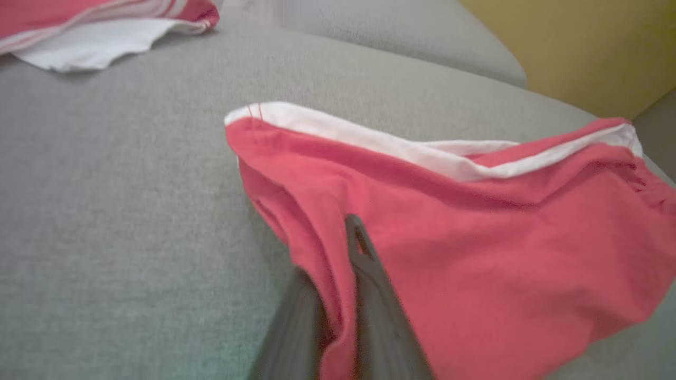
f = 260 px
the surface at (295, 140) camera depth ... 5.3 inches
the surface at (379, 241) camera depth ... 5.0 inches
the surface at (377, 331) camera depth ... 2.4 inches
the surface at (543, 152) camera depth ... 7.0 inches
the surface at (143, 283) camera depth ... 4.3 inches
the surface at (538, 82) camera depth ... 25.3 inches
